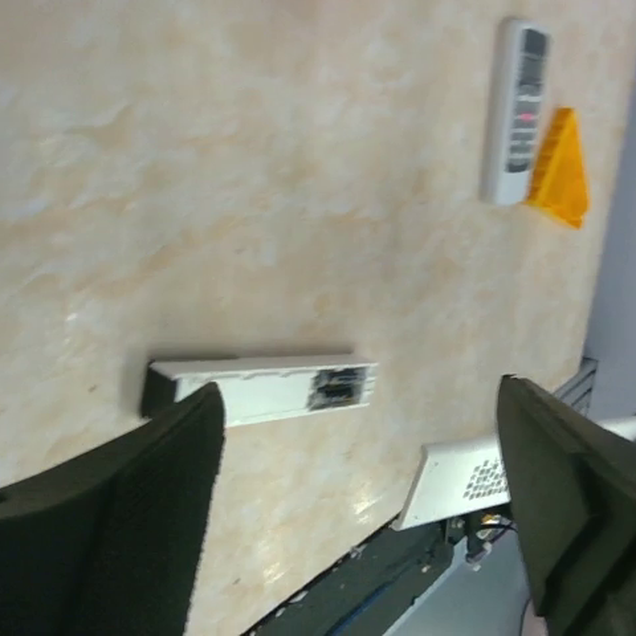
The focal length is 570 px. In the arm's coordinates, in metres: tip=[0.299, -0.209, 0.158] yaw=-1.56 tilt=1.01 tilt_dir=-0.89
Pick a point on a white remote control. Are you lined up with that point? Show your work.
White remote control: at (525, 43)
Spot straight below the gripper: (100, 297)
Error right in the image: about 0.320 m
Error up in the image: about 0.127 m
Image right, in the arm's axes = (cos(yaw), sin(yaw)) = (cos(-1.56), sin(-1.56)) = (0.011, -1.000)
Image up, in the arm's axes = (-sin(yaw), cos(yaw)) = (1.000, 0.011)
Move = error right * image right + error up * image up = 0.320 * (0.011, -1.000) + 0.127 * (1.000, 0.011) = (0.131, -0.319) m
New position = tip + move = (0.299, -0.209) + (0.131, -0.319) = (0.430, -0.528) m
Distance to move = sqrt(0.131^2 + (-0.319)^2) = 0.345 m
Lined up (within 0.02 m)? 0.345 >= 0.02, so no
